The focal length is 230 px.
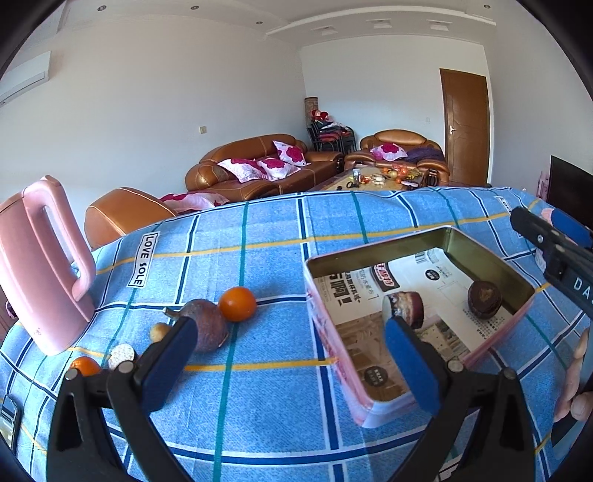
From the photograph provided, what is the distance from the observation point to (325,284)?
0.743ft

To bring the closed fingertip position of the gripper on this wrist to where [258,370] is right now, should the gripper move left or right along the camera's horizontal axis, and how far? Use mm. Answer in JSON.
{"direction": "left", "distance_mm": 25}

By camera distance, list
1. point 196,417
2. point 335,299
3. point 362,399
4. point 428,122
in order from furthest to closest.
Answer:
point 428,122, point 335,299, point 196,417, point 362,399

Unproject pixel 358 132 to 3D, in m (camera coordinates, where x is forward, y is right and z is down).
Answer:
(3.559, 1.233, -2.181)

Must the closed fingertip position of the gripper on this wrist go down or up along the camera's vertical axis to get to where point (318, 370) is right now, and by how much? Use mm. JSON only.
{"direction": "down", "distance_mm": 56}

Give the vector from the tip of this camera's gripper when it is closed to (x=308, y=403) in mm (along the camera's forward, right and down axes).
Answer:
(4, 14, 70)

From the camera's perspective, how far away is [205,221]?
310 millimetres

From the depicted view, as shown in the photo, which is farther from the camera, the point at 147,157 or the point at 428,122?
the point at 428,122

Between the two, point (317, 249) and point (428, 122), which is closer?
point (317, 249)

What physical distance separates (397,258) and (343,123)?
4202 millimetres

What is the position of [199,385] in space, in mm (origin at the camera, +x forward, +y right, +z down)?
(151, -74, 107)

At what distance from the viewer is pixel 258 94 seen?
2.705 meters

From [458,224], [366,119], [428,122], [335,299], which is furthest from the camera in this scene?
[366,119]

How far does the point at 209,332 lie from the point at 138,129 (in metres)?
2.334

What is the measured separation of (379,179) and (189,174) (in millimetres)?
1859

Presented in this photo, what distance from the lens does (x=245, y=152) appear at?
8.059 feet

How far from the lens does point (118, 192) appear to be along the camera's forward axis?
0.900 metres

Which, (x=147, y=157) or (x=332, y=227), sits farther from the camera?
(x=147, y=157)

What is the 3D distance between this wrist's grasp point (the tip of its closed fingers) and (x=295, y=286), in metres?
0.115

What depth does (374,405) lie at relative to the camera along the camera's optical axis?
9.0 centimetres

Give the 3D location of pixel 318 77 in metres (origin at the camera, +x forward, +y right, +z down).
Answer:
(3.324, 0.547, -3.330)

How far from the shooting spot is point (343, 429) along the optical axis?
0.371 ft

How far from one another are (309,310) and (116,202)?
110.6 centimetres

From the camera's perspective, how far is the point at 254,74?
99.45 inches

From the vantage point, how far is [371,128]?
339.3 centimetres

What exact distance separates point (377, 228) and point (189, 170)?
2.396 m

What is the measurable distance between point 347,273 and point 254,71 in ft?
11.728
